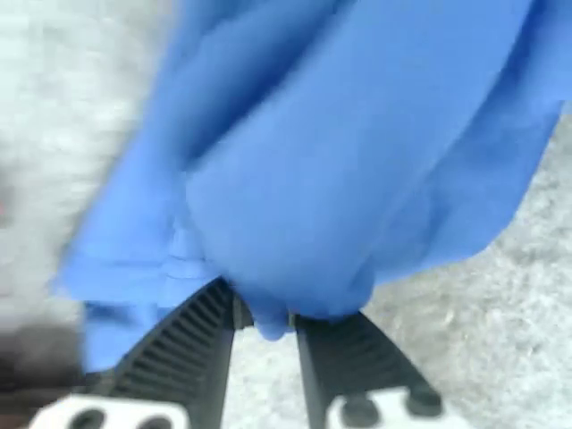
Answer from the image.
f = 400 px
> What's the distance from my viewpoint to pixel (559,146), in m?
0.156
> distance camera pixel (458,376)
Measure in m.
0.197
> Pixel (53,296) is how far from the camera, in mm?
190
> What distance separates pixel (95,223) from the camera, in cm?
16.6
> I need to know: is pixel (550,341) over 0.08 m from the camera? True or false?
True.
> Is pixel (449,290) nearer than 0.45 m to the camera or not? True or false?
True.
